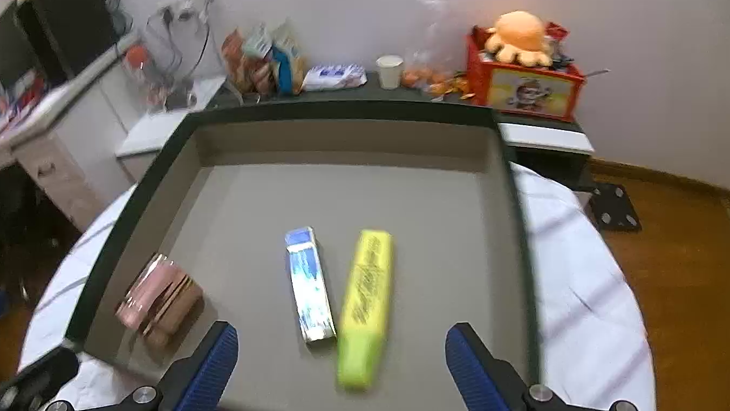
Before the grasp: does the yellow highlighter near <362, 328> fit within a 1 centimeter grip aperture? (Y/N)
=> N
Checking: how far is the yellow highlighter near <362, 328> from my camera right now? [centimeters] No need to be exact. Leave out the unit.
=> 19
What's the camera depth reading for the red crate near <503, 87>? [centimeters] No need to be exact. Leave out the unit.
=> 76
